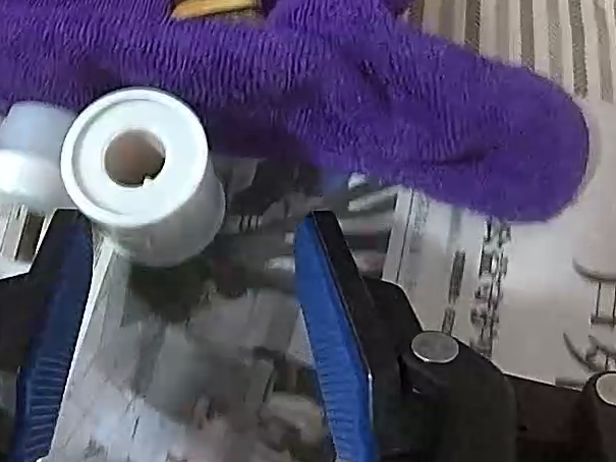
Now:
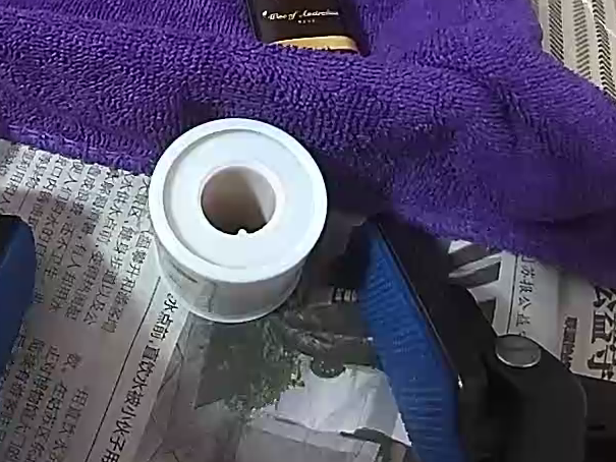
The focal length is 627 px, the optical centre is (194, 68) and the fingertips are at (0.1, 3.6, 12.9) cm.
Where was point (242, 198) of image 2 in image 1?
[141, 154]
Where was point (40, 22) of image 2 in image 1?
out of view
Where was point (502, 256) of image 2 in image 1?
[397, 190]
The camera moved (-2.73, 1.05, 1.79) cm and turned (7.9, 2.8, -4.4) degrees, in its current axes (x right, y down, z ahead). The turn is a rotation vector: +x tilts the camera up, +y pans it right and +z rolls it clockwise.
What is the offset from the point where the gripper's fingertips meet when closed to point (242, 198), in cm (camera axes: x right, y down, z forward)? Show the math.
Same point in image 1: (141, 154)
Lens distortion: small
Corrected for the turn = (141, 154) rotated by (-7.9, -2.8, 4.4) degrees = (98, 239)
Shift in x = 98 − 242 = -144 px
Pixels from centre = 98 − 194 = -96 px
Depth = (focal length × move right − pixels from centre × move ahead) / shift = (627 × (-2.73) − (-96) × 1.79) / (-144) = (-1711.71 − (-171.84)) / (-144) = -1539.87 / (-144) = 10.7 cm
Right of the camera = (x − centre x) × depth / focal length = (242 − 194) × 10.7 / 627 = 0.8 cm
Down from the camera = (y − centre y) × depth / focal length = (198 − 68) × 10.7 / 627 = 2.2 cm
Offset = (right, down, depth) − fingertips = (0.8, 2.2, 10.7) − (0.1, 3.6, 12.9) = (0.7, -1.4, -2.2) cm
Would closing now pinch that exact spot? no
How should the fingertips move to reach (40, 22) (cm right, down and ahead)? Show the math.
Same point in image 1: out of view, so can't triangulate
Estimated depth ≈ 11.0 cm
Right of the camera = (x − centre x) × depth / focal length = (40 − 194) × 11.0 / 627 = -2.7 cm
Down from the camera = (y − centre y) × depth / focal length = (22 − 68) × 11.0 / 627 = -0.8 cm
Offset = (right, down, depth) − fingertips = (-2.7, -0.8, 11.0) − (0.1, 3.6, 12.9) = (-2.8, -4.4, -1.9) cm
Would closing now pinch that exact spot? no
